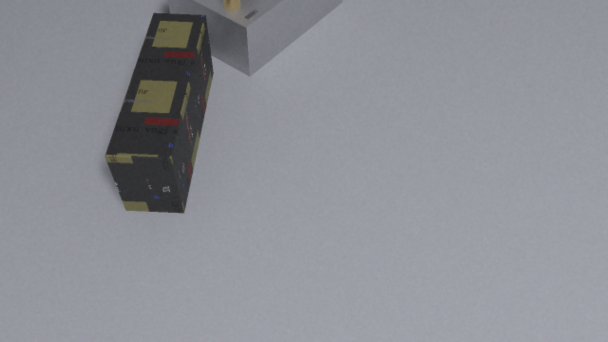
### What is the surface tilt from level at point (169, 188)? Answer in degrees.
90 deg.

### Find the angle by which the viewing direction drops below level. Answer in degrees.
51 deg.

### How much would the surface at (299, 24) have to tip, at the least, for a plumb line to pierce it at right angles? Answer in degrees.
90 deg.

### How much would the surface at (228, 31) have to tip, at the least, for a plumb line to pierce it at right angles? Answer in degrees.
90 deg.

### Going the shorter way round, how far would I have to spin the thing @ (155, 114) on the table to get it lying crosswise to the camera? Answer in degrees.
88 deg.

